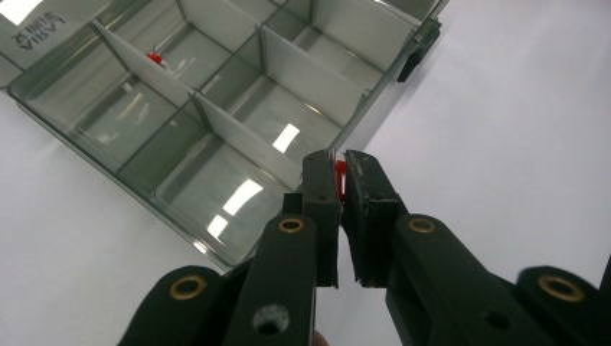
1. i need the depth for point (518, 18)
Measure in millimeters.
228 mm from the camera.
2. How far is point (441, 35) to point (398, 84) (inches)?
Looks like 2.1 in.
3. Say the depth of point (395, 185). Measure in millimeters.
182 mm from the camera.
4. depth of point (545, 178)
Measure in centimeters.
19.1 cm from the camera.
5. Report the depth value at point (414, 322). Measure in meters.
Around 0.067 m.
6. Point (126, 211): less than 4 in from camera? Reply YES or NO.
NO
